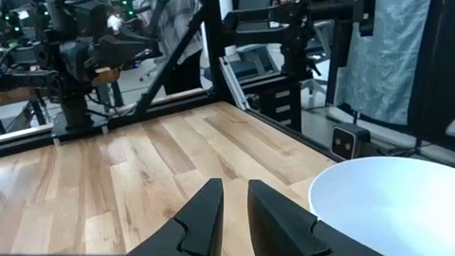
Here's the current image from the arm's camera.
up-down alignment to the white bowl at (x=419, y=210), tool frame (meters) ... down 0.109
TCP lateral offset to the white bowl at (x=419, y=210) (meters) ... right 0.199
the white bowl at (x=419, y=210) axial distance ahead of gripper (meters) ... 0.169
